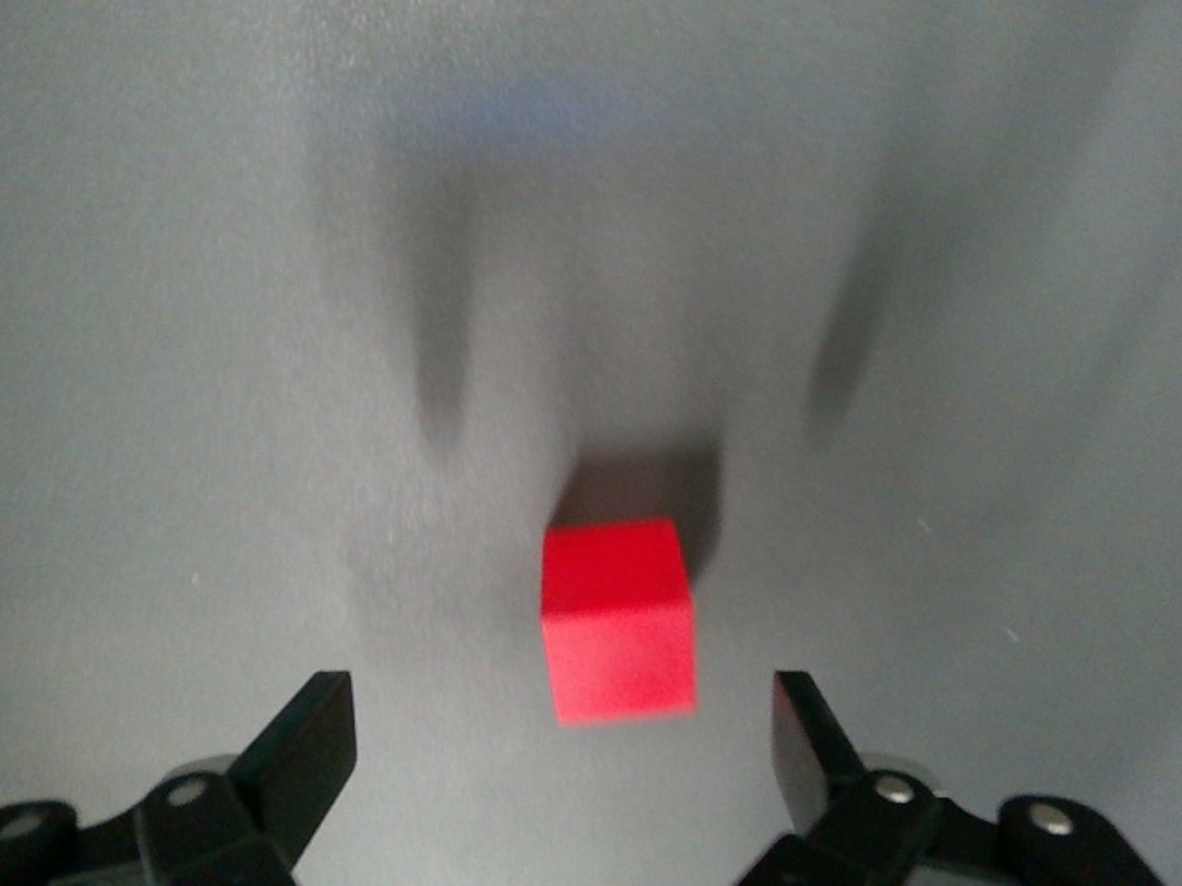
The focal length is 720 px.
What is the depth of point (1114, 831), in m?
0.093
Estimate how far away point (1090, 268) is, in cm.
16.1
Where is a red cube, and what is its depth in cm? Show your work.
Location: (617, 604)
Edges: (608, 525), (626, 716)
Size in the image = √((626 − 608)² + (716 − 525)²) = 192 px
Actual size ≈ 4.7 cm
Distance from the camera = focal length × actual size / size in the image = 720 × 4.7 / 192 = 17.6 cm
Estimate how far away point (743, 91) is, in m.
0.142
